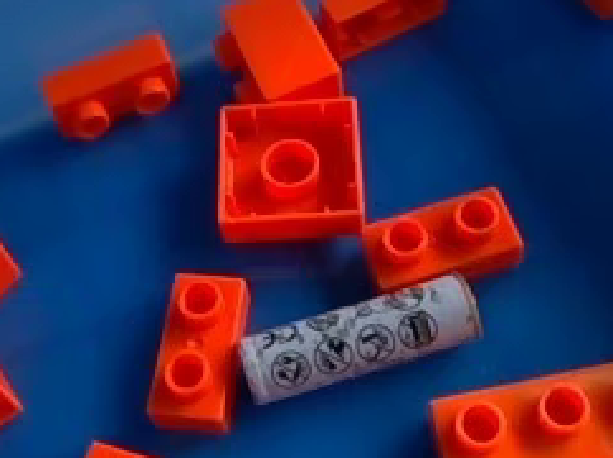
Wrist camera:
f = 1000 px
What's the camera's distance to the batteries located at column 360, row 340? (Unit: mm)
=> About 190 millimeters
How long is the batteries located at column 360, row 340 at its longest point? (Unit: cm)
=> About 4.6 centimeters
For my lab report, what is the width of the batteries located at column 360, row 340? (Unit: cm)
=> About 1.3 centimeters
